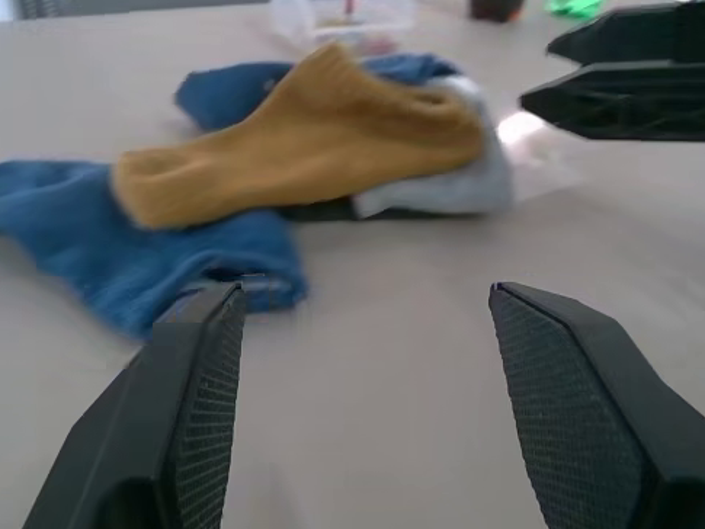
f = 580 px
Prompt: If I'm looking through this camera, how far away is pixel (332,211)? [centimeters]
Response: 27.3 centimeters

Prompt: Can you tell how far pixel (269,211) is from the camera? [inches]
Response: 9.5 inches

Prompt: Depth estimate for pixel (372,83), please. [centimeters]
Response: 27.0 centimeters

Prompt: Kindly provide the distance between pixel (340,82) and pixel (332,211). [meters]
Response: 0.061 meters

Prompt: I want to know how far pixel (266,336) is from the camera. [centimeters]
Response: 20.4 centimeters

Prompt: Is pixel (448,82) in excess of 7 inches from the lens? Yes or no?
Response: Yes

